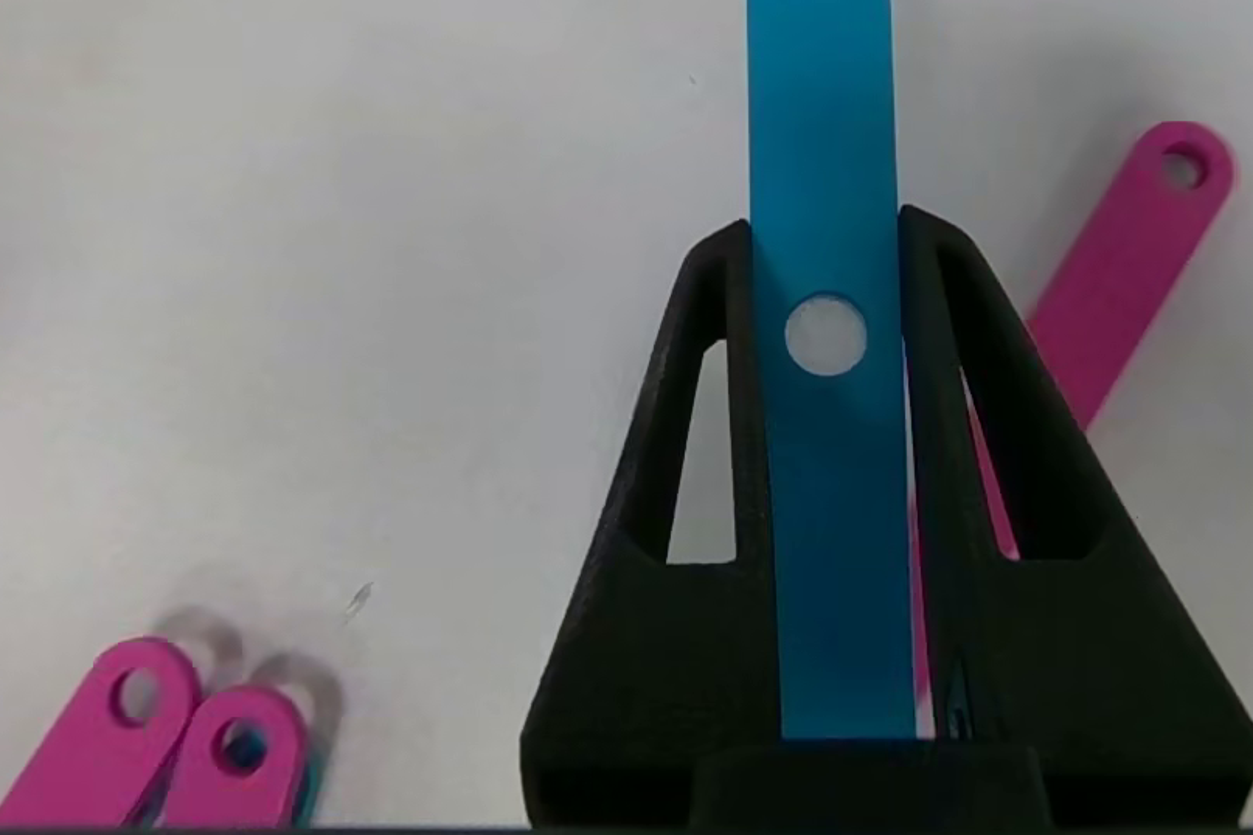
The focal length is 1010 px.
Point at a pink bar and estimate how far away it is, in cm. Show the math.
Position in the image: (87, 781)
Edges: (57, 718), (156, 783)
Apparent span = √((156 − 57)² + (783 − 718)²) = 118 px
Real span ≈ 2.0 cm
Depth = focal length × real span / apparent span = 1010 × 2.0 / 118 = 17.1 cm
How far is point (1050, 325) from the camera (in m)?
0.167
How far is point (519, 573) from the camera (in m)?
0.176
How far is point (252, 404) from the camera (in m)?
0.185
